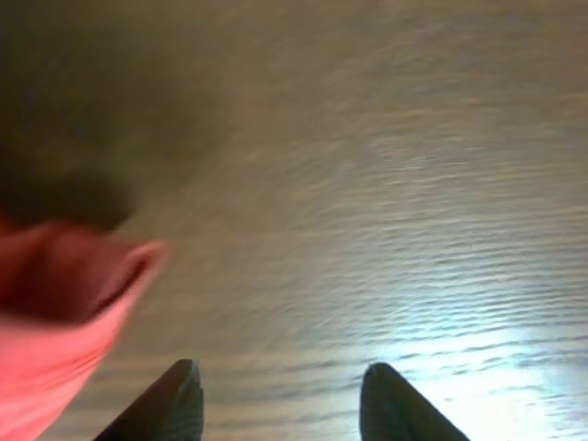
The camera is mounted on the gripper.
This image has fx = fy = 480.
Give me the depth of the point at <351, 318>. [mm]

164 mm

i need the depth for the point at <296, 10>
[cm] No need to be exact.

14 cm

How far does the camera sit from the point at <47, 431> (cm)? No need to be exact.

16 cm

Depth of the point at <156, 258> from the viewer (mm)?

152 mm

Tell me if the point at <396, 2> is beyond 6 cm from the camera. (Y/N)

Y

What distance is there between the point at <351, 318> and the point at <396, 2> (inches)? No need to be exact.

4 in

